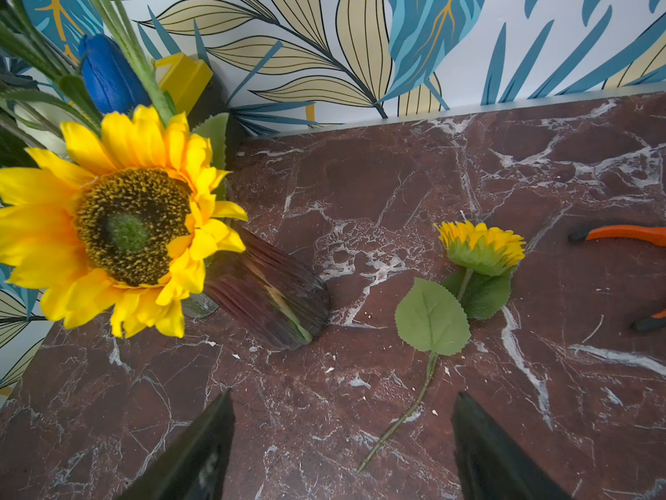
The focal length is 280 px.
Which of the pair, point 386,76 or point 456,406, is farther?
point 386,76

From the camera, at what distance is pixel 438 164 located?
0.42m

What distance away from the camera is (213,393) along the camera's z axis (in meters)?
0.39

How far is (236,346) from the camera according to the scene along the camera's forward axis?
0.41m

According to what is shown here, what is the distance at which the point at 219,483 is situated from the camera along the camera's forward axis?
3.41 inches

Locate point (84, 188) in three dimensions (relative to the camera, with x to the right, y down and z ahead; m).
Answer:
(-0.113, -0.026, 0.130)

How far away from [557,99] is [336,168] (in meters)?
0.35

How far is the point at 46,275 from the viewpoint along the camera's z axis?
0.12 m

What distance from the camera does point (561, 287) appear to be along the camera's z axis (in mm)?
296

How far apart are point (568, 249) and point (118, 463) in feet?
2.06

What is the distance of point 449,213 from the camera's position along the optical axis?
380 millimetres

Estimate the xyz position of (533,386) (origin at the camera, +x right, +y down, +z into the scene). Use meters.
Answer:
(0.194, 0.123, 0.269)

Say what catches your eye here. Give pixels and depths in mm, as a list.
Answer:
- bench [553,411]: 255 mm

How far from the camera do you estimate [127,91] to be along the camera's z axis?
0.18m

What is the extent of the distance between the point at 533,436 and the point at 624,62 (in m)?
0.46

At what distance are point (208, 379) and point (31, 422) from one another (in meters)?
0.35

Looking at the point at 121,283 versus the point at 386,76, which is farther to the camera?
the point at 386,76
